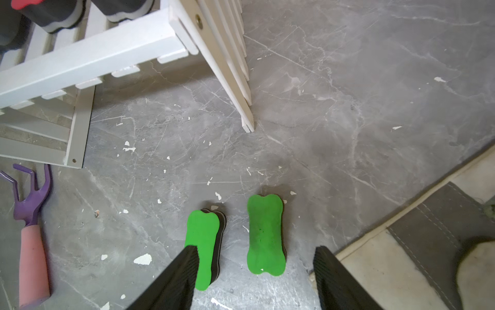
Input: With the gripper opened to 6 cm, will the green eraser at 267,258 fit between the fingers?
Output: Yes.
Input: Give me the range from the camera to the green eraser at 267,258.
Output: It's 17.1 cm away.
